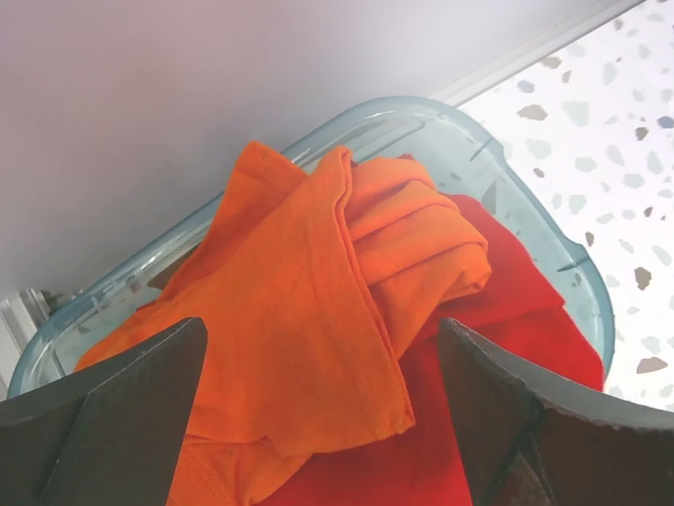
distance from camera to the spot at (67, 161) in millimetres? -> 211 millimetres
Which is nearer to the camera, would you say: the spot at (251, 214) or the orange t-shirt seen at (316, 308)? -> the orange t-shirt seen at (316, 308)
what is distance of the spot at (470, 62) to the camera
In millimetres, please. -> 367 millimetres
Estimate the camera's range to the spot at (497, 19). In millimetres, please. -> 327 millimetres
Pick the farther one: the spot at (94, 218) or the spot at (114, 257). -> the spot at (114, 257)
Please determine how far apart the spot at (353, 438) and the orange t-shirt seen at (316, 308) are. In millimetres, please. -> 58 millimetres
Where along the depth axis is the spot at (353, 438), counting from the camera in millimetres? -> 177 millimetres
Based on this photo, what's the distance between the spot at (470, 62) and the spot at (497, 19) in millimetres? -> 44 millimetres
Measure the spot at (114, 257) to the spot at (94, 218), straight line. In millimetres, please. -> 78 millimetres
